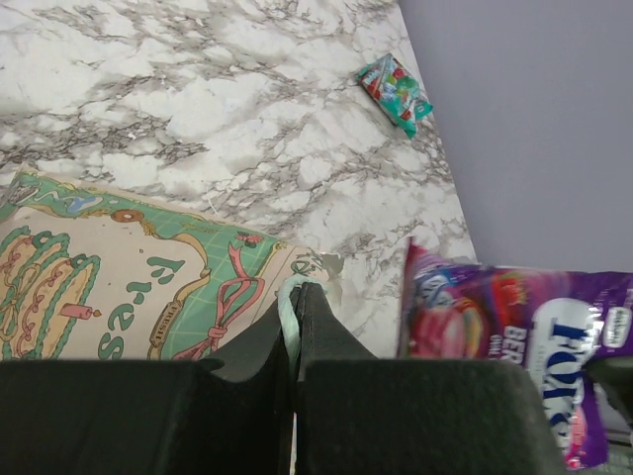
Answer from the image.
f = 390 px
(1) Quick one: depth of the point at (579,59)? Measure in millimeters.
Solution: About 670 mm.
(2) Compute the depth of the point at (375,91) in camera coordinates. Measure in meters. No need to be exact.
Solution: Around 0.70 m.
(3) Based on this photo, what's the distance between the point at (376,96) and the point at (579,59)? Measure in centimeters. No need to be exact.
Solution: Around 36 cm, point to point.
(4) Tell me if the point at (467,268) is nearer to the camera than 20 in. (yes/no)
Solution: Yes.
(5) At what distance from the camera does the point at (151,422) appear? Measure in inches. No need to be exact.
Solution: Estimated at 1 in.
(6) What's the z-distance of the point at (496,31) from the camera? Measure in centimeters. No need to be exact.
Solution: 76 cm, roughly.
